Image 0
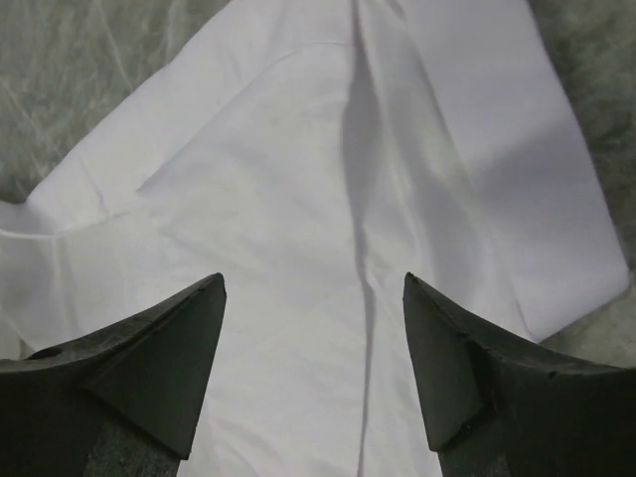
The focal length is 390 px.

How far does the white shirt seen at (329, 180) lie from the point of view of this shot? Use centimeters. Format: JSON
{"answer_cm": 24.1}
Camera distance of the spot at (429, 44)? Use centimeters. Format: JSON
{"answer_cm": 19.0}
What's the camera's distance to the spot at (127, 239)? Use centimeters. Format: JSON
{"answer_cm": 36.8}
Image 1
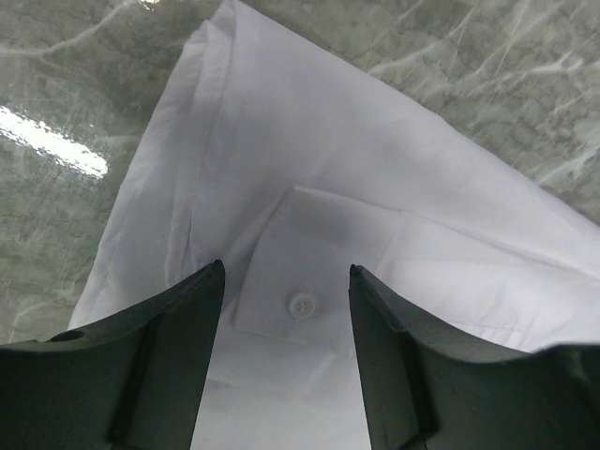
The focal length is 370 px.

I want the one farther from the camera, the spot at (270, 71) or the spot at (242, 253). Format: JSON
{"answer": "spot at (242, 253)"}
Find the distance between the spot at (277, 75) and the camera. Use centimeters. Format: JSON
{"answer_cm": 12.5}
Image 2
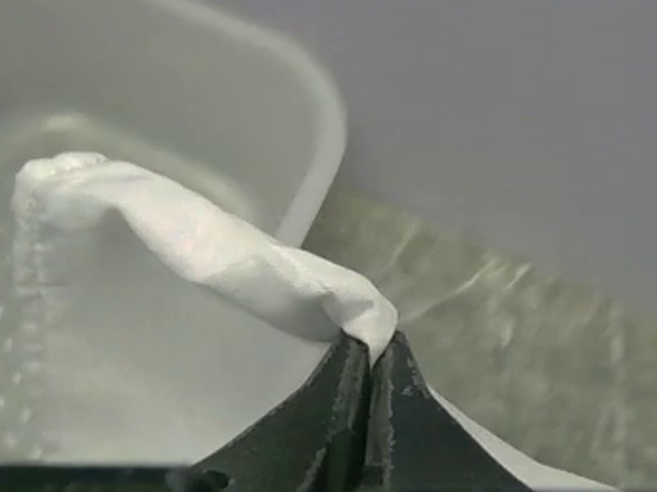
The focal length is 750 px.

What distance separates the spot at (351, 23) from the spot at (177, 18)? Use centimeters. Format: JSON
{"answer_cm": 11.8}
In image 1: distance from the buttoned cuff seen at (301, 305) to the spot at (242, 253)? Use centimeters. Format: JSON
{"answer_cm": 3.7}
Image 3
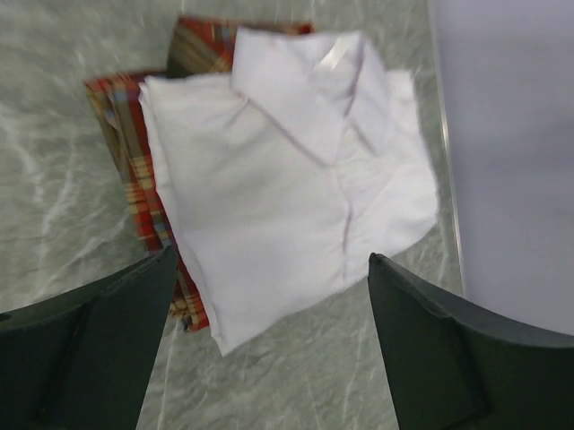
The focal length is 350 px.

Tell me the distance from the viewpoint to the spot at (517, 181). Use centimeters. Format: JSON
{"answer_cm": 51.5}
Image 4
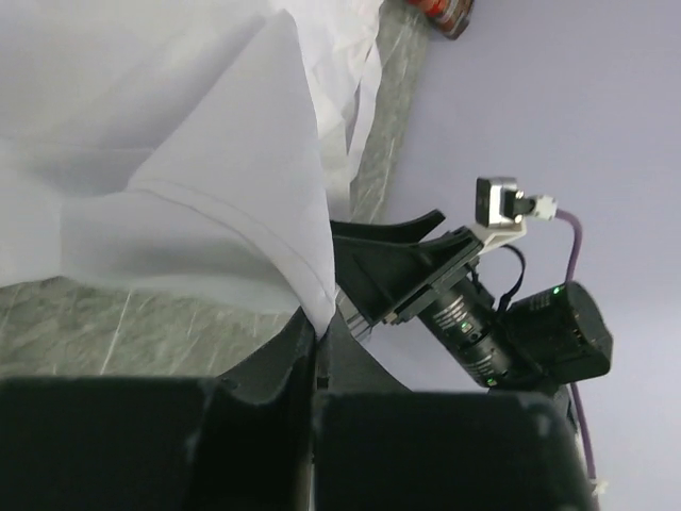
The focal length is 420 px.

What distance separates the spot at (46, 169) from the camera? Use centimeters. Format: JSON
{"answer_cm": 22.3}
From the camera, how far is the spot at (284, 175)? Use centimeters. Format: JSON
{"answer_cm": 16.3}
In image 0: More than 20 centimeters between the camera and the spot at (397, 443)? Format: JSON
{"answer": true}
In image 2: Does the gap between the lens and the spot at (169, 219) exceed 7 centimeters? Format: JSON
{"answer": true}
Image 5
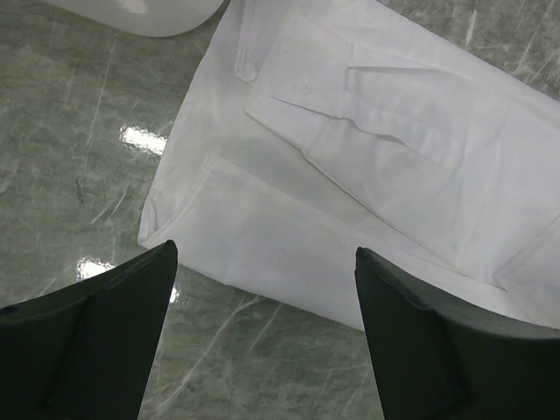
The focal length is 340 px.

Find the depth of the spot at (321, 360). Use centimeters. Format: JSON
{"answer_cm": 29.6}
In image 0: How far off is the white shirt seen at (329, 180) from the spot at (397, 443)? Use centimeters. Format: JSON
{"answer_cm": 18.8}
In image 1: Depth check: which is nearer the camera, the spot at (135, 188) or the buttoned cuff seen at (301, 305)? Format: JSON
{"answer": "spot at (135, 188)"}
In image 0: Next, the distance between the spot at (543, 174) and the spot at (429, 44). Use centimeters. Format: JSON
{"answer_cm": 8.3}
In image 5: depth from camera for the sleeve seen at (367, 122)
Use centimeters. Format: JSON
{"answer_cm": 29.5}
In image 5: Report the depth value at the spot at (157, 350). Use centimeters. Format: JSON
{"answer_cm": 27.2}
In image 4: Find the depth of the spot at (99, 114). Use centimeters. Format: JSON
{"answer_cm": 23.7}
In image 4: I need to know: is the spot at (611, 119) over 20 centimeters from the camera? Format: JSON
{"answer": true}
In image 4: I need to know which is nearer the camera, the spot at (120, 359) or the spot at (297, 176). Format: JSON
{"answer": "spot at (297, 176)"}
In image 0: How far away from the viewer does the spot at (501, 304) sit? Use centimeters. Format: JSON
{"answer_cm": 20.9}
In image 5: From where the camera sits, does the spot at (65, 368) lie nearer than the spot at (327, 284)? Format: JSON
{"answer": true}
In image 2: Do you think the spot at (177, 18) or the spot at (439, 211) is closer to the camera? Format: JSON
{"answer": "spot at (177, 18)"}
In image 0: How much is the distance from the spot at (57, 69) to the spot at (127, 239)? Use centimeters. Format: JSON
{"answer_cm": 16.6}
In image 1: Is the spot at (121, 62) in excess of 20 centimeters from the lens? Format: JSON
{"answer": false}
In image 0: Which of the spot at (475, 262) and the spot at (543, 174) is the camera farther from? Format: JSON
{"answer": "spot at (475, 262)"}
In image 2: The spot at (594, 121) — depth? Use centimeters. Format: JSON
{"answer_cm": 50.7}
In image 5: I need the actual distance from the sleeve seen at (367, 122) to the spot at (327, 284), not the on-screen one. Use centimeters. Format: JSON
{"answer_cm": 14.4}
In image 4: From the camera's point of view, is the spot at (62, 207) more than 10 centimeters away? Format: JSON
{"answer": true}
